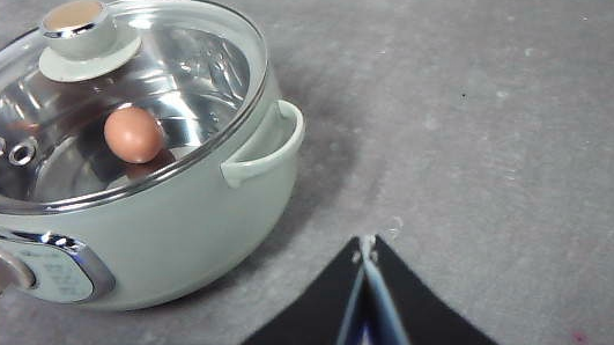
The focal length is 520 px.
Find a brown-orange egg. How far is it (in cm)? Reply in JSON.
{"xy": [133, 134], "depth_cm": 41.9}
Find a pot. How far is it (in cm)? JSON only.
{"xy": [162, 208], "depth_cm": 32.5}
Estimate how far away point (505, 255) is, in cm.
41.4
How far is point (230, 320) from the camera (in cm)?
39.4
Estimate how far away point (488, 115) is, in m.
0.529
